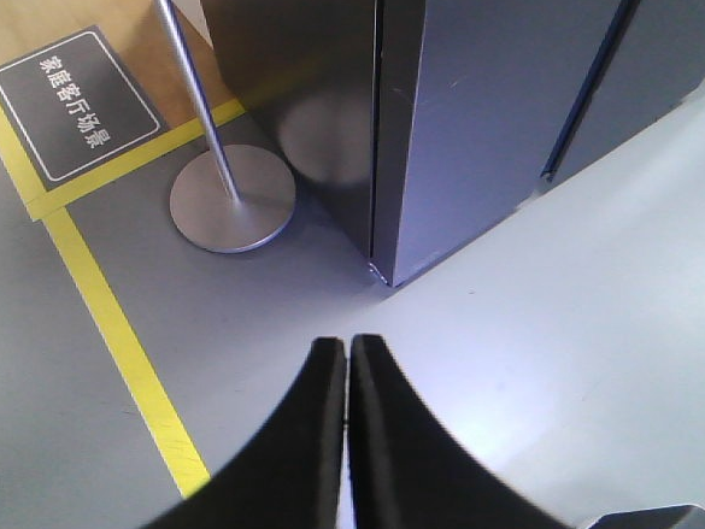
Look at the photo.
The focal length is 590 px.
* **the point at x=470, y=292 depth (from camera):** 119.6 cm
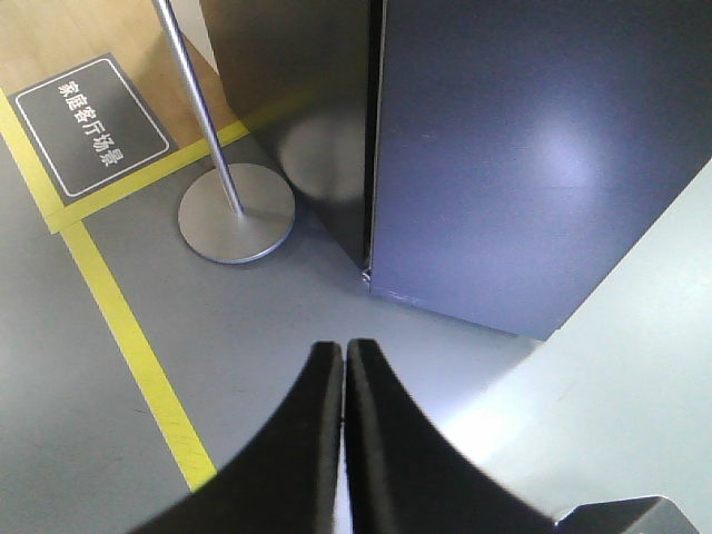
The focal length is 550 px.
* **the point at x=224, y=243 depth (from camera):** 123.9 cm
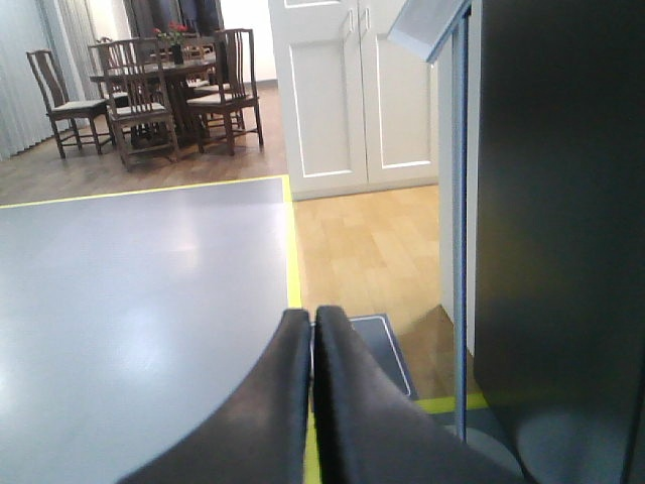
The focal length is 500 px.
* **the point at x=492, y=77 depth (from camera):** 102.6 cm
